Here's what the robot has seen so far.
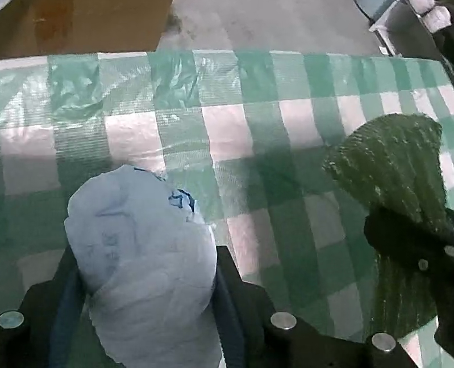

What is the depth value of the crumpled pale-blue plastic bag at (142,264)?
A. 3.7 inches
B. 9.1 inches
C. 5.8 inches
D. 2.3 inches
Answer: A
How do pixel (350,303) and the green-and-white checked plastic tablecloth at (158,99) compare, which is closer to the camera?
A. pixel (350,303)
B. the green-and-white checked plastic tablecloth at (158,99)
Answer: B
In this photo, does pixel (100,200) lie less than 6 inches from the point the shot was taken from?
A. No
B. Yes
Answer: B
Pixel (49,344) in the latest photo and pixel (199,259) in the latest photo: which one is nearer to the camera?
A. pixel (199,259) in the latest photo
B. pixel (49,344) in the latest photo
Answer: B
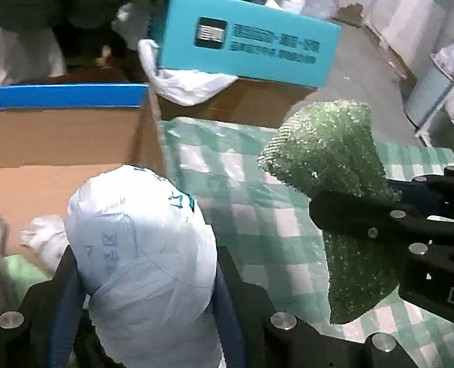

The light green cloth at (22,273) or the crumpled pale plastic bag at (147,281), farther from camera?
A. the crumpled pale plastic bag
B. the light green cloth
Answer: B
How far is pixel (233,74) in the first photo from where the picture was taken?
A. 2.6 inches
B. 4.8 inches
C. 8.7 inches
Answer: C
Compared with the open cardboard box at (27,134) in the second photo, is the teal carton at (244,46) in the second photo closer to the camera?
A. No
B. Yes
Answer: A
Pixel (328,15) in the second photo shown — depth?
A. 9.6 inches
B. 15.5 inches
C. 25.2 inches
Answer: C
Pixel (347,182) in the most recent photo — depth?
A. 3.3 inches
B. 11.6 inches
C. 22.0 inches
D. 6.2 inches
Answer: D
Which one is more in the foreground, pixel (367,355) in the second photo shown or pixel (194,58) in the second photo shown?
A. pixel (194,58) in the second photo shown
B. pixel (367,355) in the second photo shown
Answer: B
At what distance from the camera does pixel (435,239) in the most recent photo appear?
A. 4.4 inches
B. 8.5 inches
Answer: A
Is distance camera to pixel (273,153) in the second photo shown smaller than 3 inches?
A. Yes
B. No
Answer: B
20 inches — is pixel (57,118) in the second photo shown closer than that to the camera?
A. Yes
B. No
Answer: A
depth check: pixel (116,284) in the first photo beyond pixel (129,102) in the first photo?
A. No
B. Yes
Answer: A
